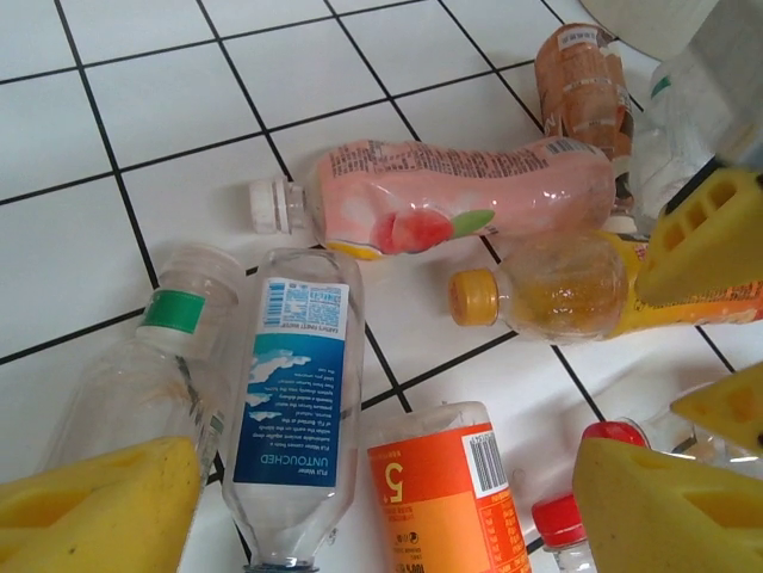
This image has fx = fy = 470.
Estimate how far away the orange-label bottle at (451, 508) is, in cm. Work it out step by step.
Real size ≈ 5.2 cm
Opposite edges: (387, 523), (510, 496)
Apparent size = √((510 - 387)² + (523 - 496)²) = 126 px
Depth = focal length · real size / apparent size = 470 · 5.2 / 126 = 19.4 cm
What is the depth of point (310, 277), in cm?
22.4
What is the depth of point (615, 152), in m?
0.305
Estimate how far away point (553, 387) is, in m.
0.274
